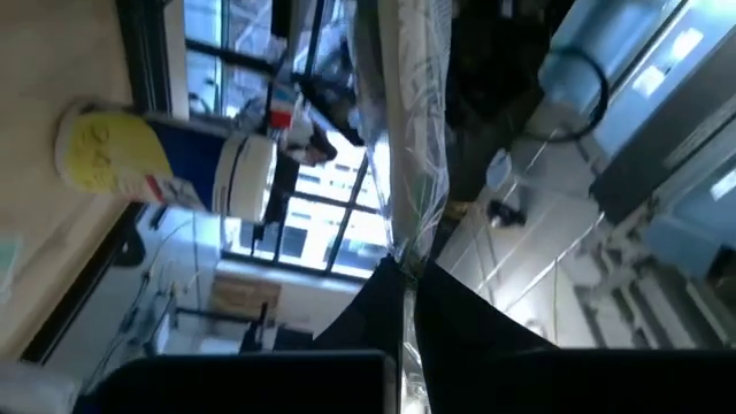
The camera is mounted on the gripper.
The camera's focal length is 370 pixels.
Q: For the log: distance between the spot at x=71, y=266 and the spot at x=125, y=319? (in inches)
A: About 113.7 in.
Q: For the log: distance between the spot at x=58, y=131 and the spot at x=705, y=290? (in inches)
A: About 104.7 in.
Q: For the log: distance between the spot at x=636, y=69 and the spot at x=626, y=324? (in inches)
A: About 72.2 in.
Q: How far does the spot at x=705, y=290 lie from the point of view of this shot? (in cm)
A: About 195.7 cm.
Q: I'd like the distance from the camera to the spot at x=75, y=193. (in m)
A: About 0.437 m.
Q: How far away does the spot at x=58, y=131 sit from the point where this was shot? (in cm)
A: About 38.0 cm.
